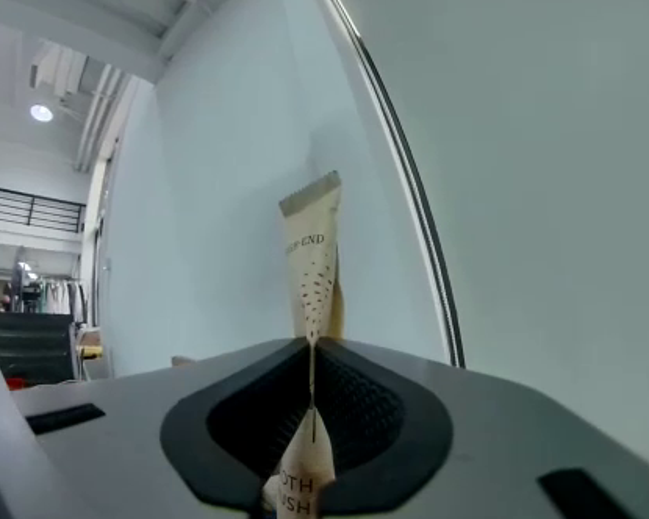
Q1. depth of the brown paper toothbrush packet @ (310,247)
A1. Its depth is about 13.2 cm.

Q2. Estimate how far the spot at (271,193) lies from the brown paper toothbrush packet @ (310,247) in the physical scene.
A2. Approximately 37.3 cm.

Q3. How far from the camera would you say the spot at (194,327) is?
A3. 62.8 cm.

Q4. What's the straight distance from the spot at (188,335) over to the spot at (194,327)?
A4. Straight line: 5.2 cm.

Q5. Find the difference in distance from the camera, the spot at (172,17) versus the spot at (402,274).
A5. Estimated 56.2 cm.

